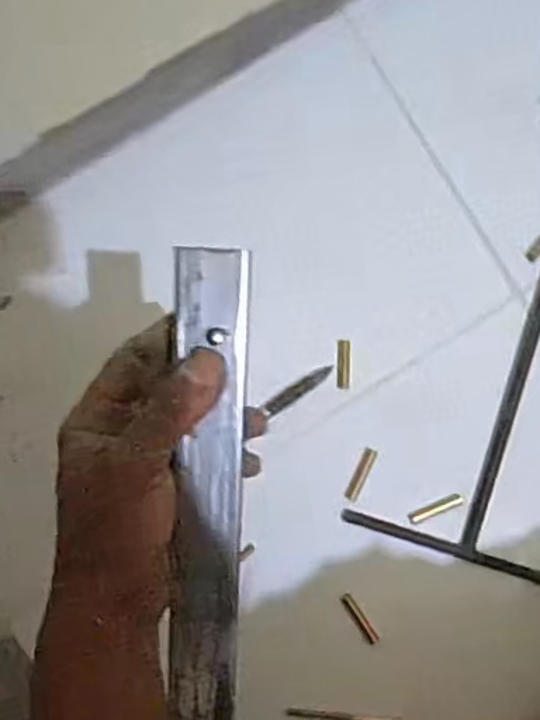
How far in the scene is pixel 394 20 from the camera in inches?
25.52

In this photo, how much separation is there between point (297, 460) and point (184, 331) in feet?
0.819

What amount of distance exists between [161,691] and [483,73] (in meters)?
0.527

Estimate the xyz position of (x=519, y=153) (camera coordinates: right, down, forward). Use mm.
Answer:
(199, -158, 645)

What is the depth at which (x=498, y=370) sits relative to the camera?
60.4 centimetres

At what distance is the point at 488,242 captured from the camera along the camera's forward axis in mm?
634

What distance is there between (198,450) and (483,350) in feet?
1.034

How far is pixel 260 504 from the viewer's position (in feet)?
1.926

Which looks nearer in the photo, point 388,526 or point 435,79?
point 388,526

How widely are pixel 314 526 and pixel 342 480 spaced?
0.137 ft

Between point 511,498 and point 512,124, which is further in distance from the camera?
point 512,124

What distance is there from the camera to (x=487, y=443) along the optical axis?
596 mm

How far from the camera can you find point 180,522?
367 millimetres

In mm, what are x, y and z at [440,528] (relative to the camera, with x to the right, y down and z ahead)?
(131, 130, 584)

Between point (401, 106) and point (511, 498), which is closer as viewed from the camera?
point (511, 498)

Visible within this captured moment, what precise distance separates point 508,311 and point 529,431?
9.5 centimetres

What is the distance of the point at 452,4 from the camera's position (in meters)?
0.660

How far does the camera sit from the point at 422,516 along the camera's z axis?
0.587 metres

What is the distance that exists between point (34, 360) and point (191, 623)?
0.992 feet

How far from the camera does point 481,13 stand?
66.5cm

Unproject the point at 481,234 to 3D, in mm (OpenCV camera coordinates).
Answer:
(168, -95, 636)
